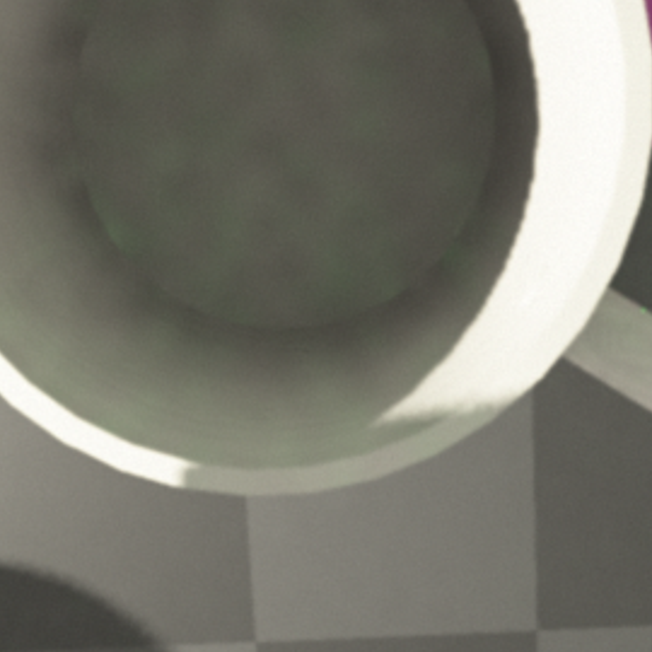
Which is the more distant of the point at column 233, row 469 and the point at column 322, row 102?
The point at column 322, row 102.

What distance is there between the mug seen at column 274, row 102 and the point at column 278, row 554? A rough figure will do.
Approx. 87 millimetres.

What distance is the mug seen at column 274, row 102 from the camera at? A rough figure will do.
Approx. 228 millimetres.

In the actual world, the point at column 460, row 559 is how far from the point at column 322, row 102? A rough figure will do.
Approx. 92 millimetres.

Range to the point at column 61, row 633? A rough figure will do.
Approx. 249 millimetres.

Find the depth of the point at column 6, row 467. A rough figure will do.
Approx. 243 millimetres.

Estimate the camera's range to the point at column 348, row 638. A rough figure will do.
Approx. 249 millimetres.

